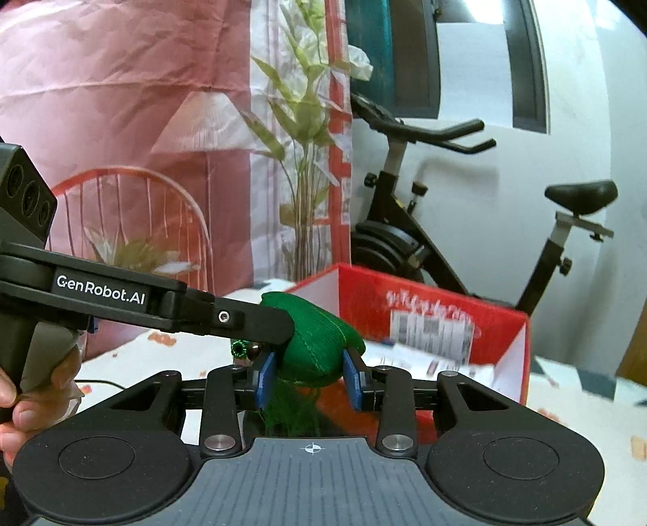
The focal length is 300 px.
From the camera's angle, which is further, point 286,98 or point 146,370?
point 286,98

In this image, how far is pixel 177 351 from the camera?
47.4 cm

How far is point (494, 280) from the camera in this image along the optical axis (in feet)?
3.425

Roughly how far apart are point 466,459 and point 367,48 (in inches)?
66.96

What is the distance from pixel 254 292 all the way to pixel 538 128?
122.8 centimetres

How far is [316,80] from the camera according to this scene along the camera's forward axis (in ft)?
2.237

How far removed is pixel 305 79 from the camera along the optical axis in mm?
656

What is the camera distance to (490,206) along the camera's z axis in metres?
0.984

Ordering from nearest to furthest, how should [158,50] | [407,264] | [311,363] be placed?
1. [311,363]
2. [158,50]
3. [407,264]

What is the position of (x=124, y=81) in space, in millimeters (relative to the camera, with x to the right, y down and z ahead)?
(-306, -334, 344)

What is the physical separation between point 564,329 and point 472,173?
0.743 m

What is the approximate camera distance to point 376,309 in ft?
1.535

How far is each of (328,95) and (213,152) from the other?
414 mm

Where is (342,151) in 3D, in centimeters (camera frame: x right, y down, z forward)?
(10.0, -39.7, 84.6)

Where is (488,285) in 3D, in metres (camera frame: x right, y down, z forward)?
(0.719, 0.010, 1.065)

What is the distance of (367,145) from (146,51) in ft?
3.070

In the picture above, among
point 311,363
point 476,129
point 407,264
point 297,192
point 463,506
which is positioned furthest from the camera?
point 407,264

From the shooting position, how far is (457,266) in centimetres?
112.2

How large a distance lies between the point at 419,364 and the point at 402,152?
2.532ft

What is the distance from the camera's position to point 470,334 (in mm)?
377

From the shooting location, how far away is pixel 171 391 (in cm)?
7.6

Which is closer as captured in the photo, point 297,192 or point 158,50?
point 158,50

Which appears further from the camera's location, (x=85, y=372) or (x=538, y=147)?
(x=538, y=147)
